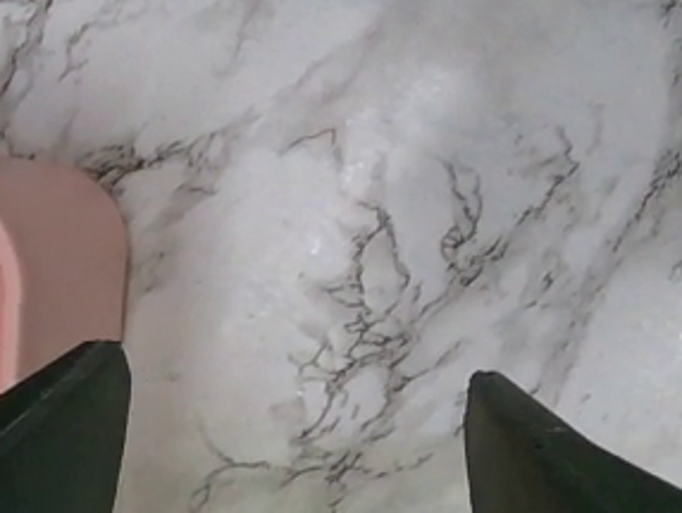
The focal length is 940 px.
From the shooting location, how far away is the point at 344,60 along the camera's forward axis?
0.886ft

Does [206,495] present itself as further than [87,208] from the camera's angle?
Yes

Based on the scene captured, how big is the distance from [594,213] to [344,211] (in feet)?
0.23

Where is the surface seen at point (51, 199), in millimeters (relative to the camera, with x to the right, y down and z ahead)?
(-76, -15, 243)

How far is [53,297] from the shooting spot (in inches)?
9.09

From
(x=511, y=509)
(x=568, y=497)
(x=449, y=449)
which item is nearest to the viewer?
(x=568, y=497)

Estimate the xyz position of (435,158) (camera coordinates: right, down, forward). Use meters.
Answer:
(0.027, -0.028, 0.270)

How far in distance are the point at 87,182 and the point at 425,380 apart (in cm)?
11.8

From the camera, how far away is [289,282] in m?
0.28

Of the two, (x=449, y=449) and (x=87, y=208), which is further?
(x=449, y=449)

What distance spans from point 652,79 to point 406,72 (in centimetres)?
6.7

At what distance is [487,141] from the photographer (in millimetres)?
266

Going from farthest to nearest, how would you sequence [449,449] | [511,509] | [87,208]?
[449,449], [87,208], [511,509]

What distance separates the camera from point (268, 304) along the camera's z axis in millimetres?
288

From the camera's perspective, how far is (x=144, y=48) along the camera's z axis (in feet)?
0.92

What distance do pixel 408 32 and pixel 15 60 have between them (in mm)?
123

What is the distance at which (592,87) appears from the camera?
25.8 cm

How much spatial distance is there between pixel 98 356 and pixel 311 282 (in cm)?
14.3

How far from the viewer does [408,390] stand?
0.28m

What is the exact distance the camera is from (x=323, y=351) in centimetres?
28.7

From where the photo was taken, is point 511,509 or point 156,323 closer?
point 511,509

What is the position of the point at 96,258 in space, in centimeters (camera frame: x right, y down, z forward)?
(-6.9, 0.1, 26.2)

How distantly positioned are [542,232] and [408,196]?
0.129 ft
